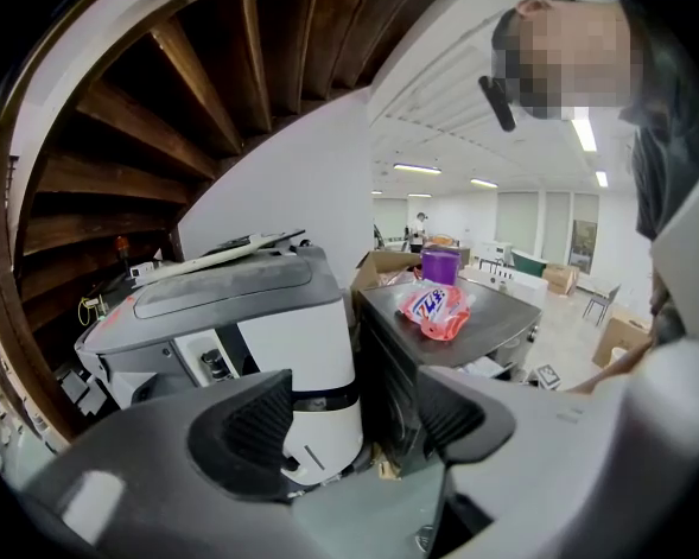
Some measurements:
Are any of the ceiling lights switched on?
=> Yes, several are lit.
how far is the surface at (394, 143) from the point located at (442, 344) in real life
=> 3.447 m
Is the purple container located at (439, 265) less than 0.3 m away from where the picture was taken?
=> No
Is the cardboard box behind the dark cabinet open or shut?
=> Open.
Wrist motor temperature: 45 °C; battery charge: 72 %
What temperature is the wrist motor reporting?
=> The wrist motor is reporting 45 °C.
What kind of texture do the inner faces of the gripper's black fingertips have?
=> Ridged.
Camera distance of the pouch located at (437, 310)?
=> 0.464 m
